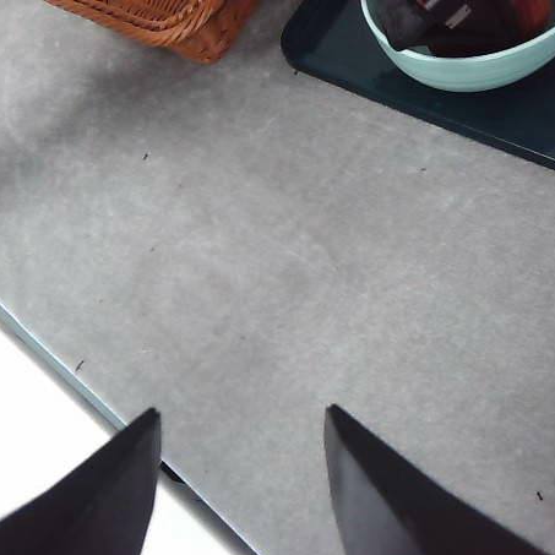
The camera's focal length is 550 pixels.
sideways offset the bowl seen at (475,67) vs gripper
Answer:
11.5 cm right.
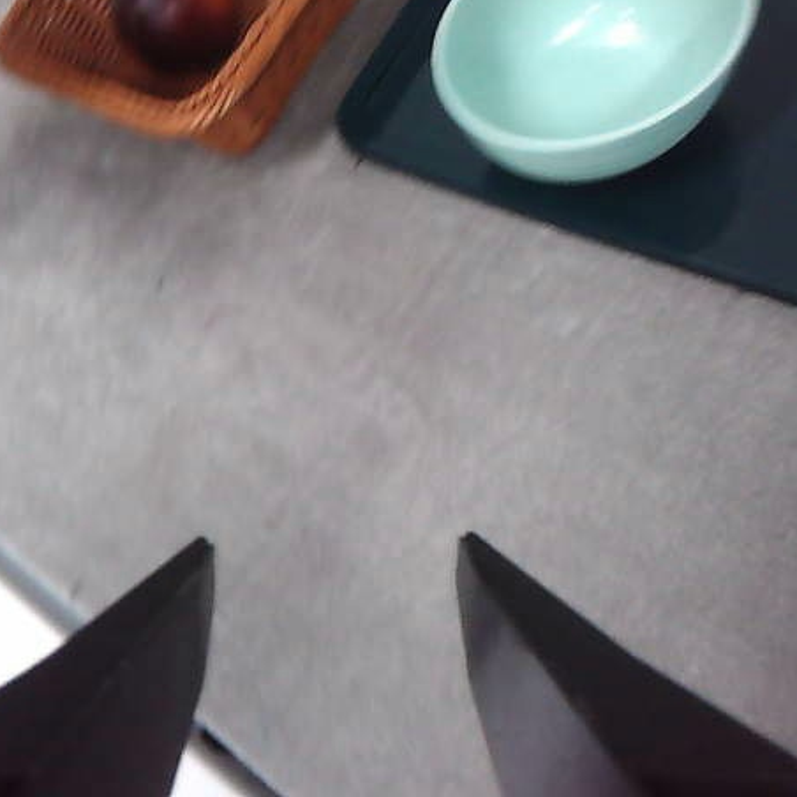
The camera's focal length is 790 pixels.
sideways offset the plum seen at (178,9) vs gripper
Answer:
8.0 cm left.
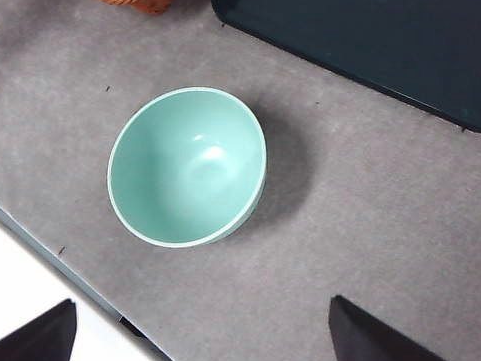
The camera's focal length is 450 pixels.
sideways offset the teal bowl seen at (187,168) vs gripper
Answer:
1.3 cm left.
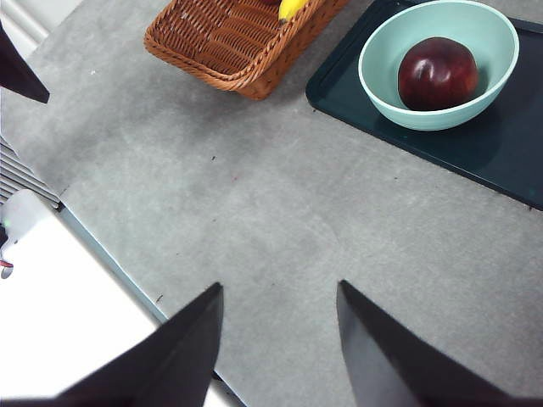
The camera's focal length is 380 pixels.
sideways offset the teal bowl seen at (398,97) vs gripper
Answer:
11.2 cm right.
